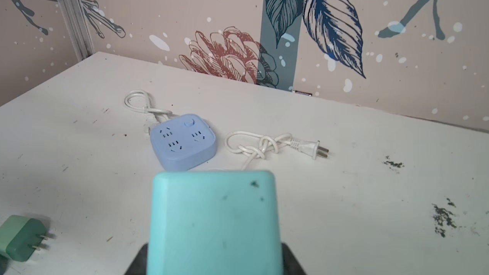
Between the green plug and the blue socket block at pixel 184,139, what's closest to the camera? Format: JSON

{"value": "green plug"}

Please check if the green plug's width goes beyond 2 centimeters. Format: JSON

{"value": true}

